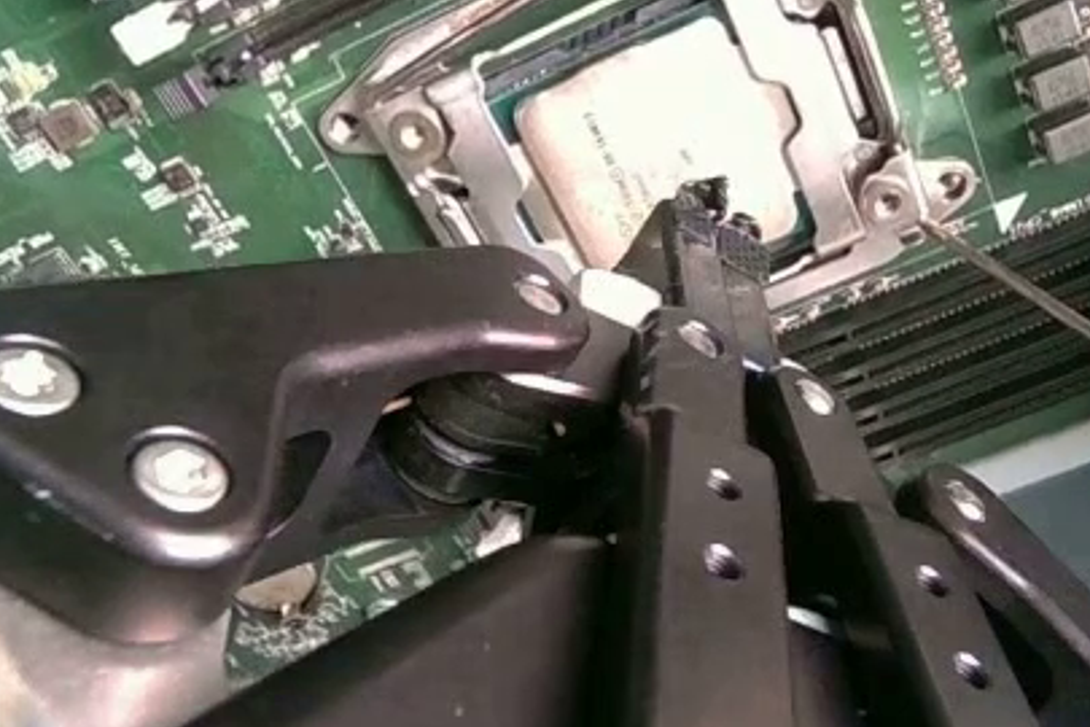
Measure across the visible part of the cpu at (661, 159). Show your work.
Physical size ≈ 4.4 cm
Opposite edges: (554, 204), (790, 107)
Size in the image = √((790 - 554)² + (204 - 107)²) = 255 px
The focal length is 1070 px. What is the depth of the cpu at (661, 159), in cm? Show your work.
Distance from the camera = focal length × physical size / size in the image = 1070 × 4.4 / 255 = 18.5 cm
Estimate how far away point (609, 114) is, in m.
0.18
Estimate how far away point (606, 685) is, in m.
0.07
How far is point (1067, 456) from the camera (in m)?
0.22
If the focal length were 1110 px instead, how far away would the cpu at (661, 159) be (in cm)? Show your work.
Distance from the camera = focal length × physical size / size in the image = 1110 × 4.4 / 255 = 19.2 cm
